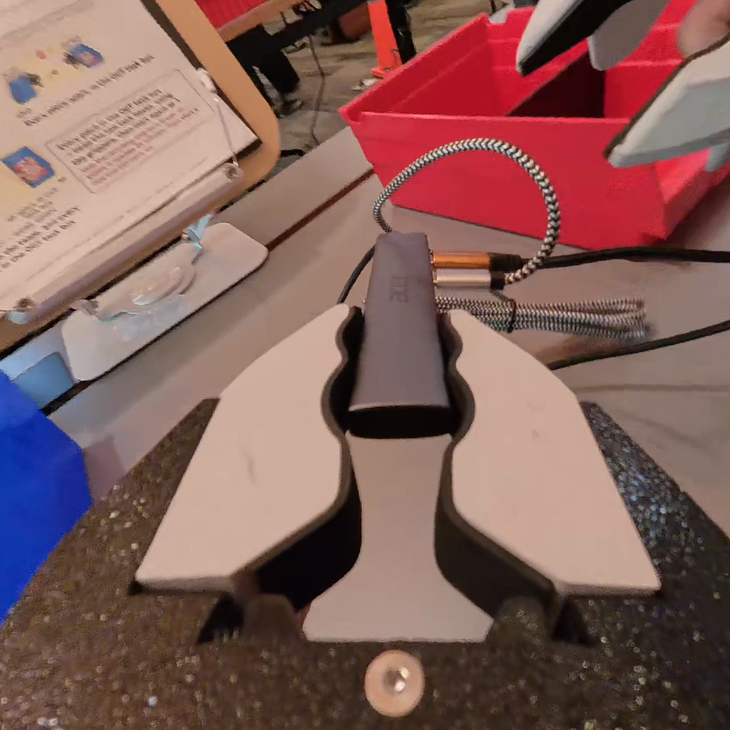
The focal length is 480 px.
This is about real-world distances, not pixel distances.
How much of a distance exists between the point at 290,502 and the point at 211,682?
0.086 ft

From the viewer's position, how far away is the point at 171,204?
41.0 centimetres

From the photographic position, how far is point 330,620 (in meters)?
0.237

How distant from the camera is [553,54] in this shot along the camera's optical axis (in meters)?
0.133

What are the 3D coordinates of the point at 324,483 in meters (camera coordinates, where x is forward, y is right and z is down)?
(0.077, -0.006, 0.019)

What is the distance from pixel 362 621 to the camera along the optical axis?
0.757ft

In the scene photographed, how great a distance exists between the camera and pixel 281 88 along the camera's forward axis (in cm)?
332.7

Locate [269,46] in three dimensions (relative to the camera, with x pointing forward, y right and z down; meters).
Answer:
(1.652, -0.319, -1.099)

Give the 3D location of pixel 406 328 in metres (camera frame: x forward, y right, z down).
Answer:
(0.118, 0.011, -0.009)

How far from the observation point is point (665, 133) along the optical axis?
0.373ft

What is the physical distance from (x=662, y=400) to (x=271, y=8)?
5.993 feet

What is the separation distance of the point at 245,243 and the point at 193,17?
0.211 m

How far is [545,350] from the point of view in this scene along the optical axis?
297 mm

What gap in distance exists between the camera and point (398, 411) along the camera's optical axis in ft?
0.315

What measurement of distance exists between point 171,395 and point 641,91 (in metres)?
0.493

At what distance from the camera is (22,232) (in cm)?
37.5
